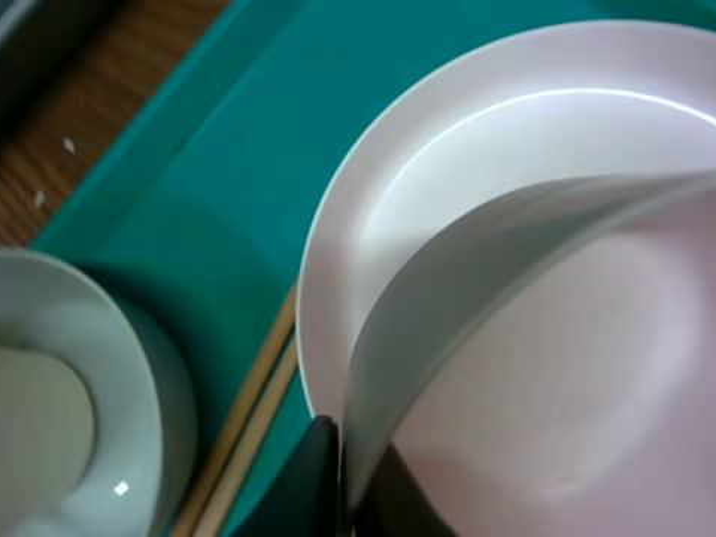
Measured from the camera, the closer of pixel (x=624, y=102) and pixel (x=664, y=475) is pixel (x=664, y=475).
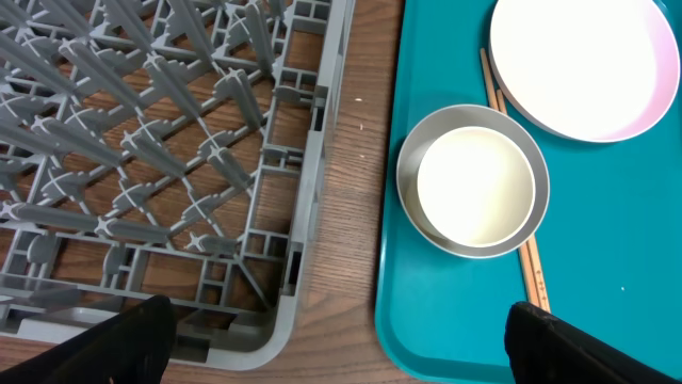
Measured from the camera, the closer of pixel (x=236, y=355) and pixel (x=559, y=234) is pixel (x=236, y=355).
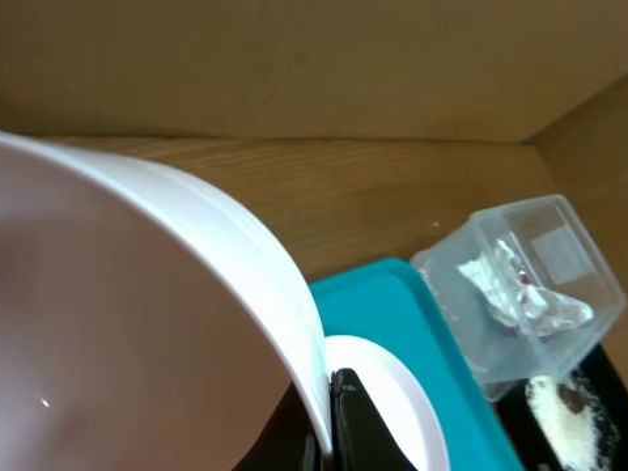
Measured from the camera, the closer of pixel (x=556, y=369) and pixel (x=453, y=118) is pixel (x=556, y=369).
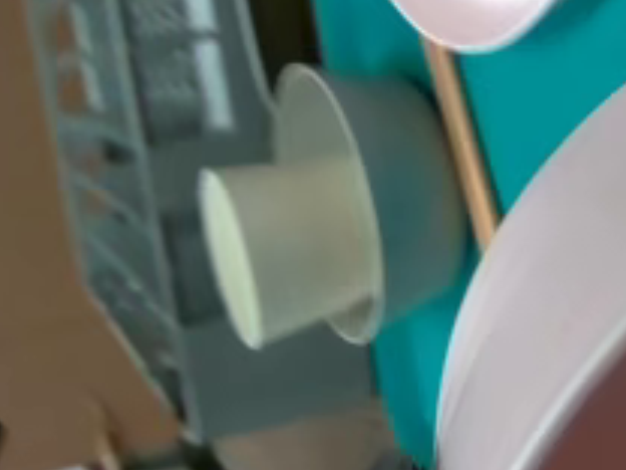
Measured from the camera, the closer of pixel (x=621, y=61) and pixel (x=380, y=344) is pixel (x=621, y=61).
